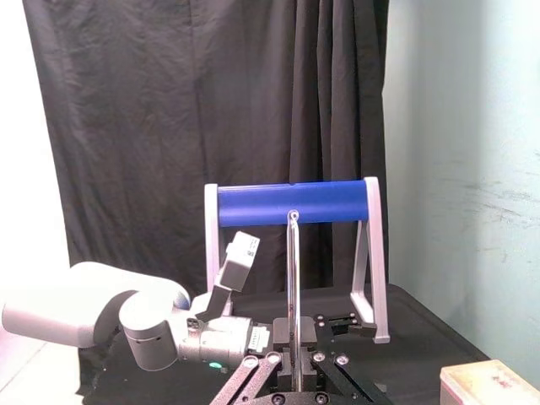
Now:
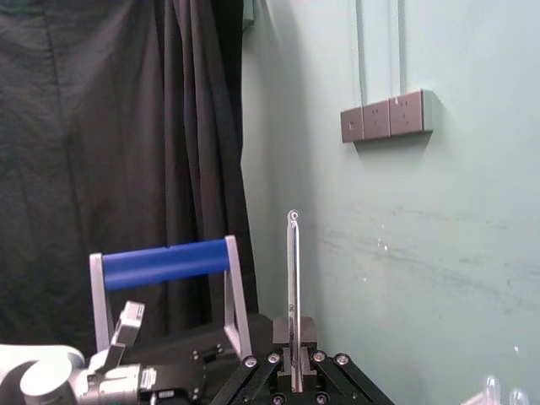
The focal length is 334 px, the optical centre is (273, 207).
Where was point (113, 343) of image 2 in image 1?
[216, 284]
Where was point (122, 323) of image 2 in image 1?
[229, 258]
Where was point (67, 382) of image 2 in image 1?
[166, 322]
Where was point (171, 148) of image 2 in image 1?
[300, 85]
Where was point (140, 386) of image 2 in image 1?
[248, 347]
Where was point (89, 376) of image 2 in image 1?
[189, 320]
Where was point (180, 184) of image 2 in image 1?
[308, 128]
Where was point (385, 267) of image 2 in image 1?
out of view
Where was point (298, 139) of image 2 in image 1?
[464, 68]
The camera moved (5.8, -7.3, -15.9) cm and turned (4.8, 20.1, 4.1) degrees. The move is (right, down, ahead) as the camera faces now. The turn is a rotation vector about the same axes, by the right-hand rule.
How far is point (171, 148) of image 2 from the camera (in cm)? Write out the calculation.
In image 1: (300, 85)
Lens distortion: small
Corrected for the turn = (300, 85) rotated by (-4.8, -20.1, -4.1) degrees = (173, 115)
Parallax in y = 115 - 148 = -33 px
Pixels from centre = 115 - 207 = -92 px
Depth = (focal length * move down - pixels from centre * move ahead) / parallax = (334 * (-7.3) - (-92) * (-15.9)) / (-33) = (-2438.2 - 1462.8) / (-33) = -3901 / (-33) = 118.2 cm
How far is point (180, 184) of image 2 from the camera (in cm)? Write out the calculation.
In image 1: (308, 128)
Lens distortion: small
Corrected for the turn = (308, 128) rotated by (-4.8, -20.1, -4.1) degrees = (185, 157)
Parallax in y = 157 - 184 = -27 px
Pixels from centre = 157 - 207 = -50 px
Depth = (focal length * move down - pixels from centre * move ahead) / parallax = (334 * (-7.3) - (-50) * (-15.9)) / (-27) = (-2438.2 - 795) / (-27) = -3233.2 / (-27) = 119.7 cm
